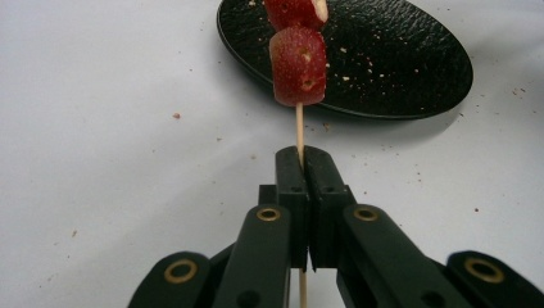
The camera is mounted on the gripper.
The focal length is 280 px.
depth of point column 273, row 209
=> 74 mm
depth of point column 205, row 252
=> 126 mm
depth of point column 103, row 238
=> 124 mm
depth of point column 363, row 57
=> 230 mm
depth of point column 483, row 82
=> 249 mm
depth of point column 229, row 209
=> 141 mm
